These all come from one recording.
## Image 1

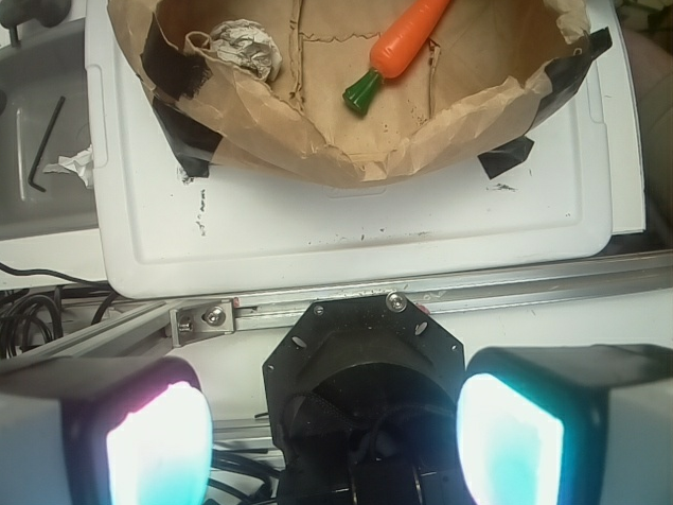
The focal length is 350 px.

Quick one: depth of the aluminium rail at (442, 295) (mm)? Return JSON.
{"estimate_mm": 280}
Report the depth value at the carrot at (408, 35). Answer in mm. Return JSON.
{"estimate_mm": 250}
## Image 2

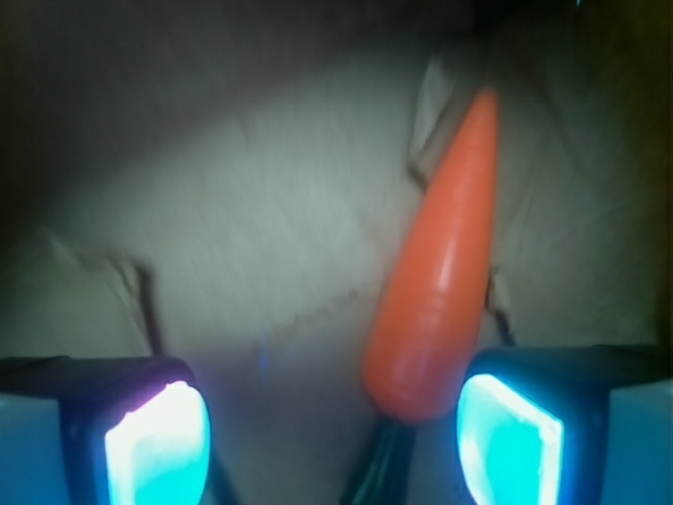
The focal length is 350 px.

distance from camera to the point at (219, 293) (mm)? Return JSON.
{"estimate_mm": 103}
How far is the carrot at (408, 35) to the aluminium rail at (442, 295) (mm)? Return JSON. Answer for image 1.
{"estimate_mm": 196}
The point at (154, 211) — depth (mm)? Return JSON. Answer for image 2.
{"estimate_mm": 105}
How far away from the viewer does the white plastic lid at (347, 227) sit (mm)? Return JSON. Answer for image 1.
{"estimate_mm": 276}
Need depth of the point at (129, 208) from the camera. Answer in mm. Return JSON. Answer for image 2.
{"estimate_mm": 105}
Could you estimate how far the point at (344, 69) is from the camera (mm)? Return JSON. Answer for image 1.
{"estimate_mm": 267}
